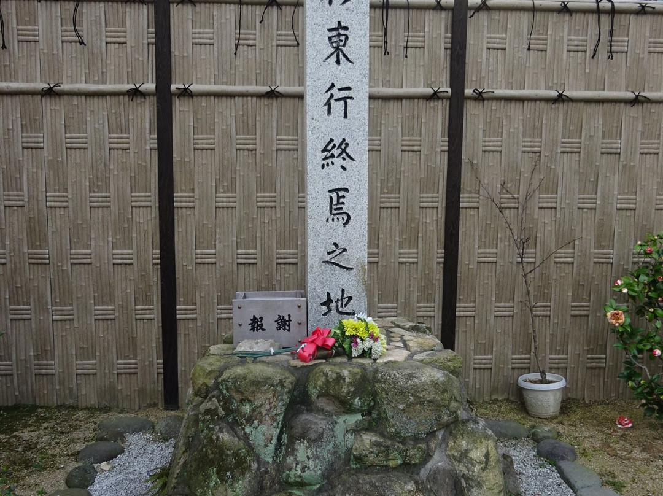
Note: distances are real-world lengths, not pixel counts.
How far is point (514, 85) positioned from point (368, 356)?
296cm

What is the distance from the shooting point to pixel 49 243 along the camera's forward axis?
4.74m

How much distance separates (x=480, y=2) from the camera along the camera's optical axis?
15.6 ft

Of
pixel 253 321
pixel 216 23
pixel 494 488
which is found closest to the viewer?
pixel 494 488

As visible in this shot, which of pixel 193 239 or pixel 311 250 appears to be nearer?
pixel 311 250

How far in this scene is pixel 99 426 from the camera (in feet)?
14.9

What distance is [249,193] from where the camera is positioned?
15.7 feet

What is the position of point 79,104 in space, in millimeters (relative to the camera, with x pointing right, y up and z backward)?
(-2179, 1239, -4664)

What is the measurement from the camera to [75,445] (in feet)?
14.0

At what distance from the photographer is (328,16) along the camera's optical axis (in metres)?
3.64

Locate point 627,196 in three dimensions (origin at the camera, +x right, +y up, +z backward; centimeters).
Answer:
(275, 48, -501)

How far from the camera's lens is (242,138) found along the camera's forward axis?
15.6ft

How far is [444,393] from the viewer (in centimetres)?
314

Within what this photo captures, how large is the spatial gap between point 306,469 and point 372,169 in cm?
271

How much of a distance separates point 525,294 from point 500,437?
132 centimetres

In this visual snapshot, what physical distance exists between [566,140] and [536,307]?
1557 millimetres

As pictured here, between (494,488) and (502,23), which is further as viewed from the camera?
(502,23)

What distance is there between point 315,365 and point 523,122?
307 centimetres

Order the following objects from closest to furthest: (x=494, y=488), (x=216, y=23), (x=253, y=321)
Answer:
1. (x=494, y=488)
2. (x=253, y=321)
3. (x=216, y=23)

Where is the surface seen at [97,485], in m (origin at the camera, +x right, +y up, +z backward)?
(-1.64, -1.66, -3.78)

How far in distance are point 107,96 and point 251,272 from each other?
77.6 inches

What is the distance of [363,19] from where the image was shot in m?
3.66

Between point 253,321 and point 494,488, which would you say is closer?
point 494,488
